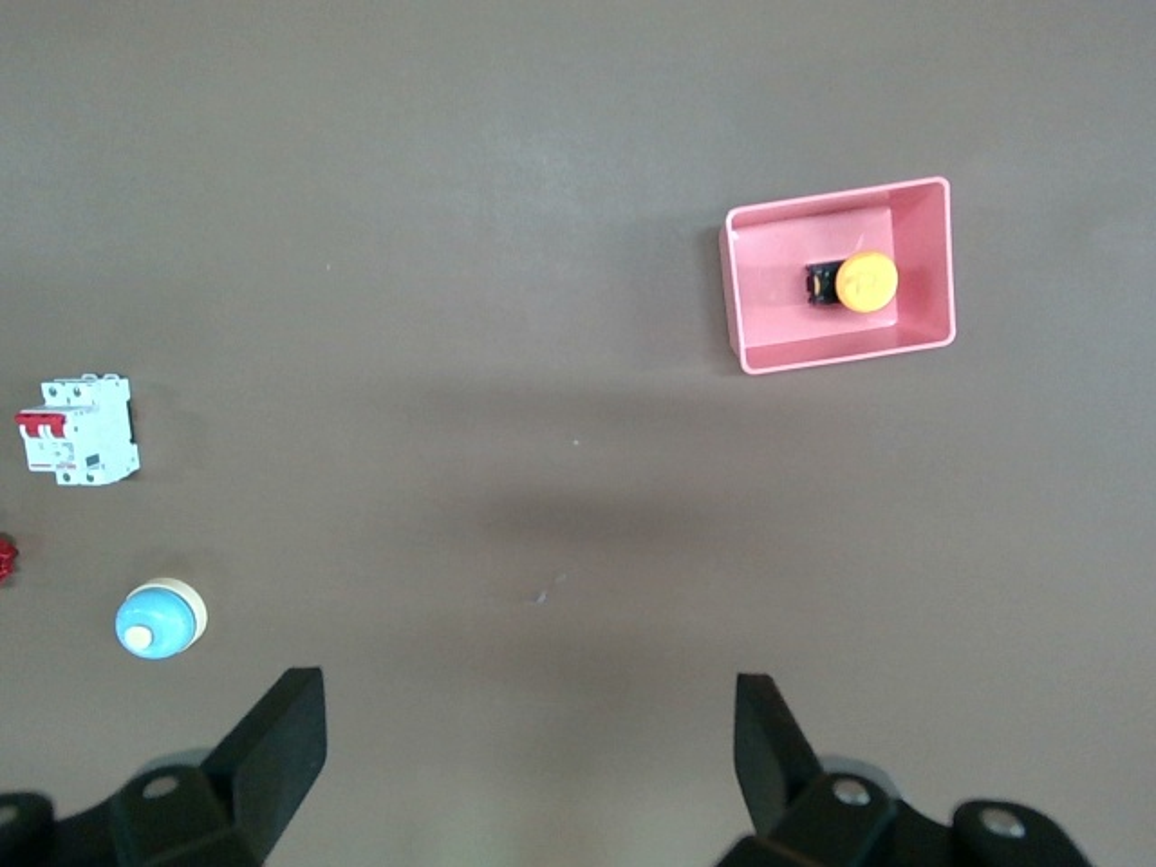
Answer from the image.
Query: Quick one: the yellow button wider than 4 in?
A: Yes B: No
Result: B: No
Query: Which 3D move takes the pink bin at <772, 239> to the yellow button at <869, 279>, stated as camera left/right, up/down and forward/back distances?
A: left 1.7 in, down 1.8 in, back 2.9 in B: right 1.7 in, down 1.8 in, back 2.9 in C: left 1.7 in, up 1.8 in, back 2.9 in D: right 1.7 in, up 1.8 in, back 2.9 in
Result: B: right 1.7 in, down 1.8 in, back 2.9 in
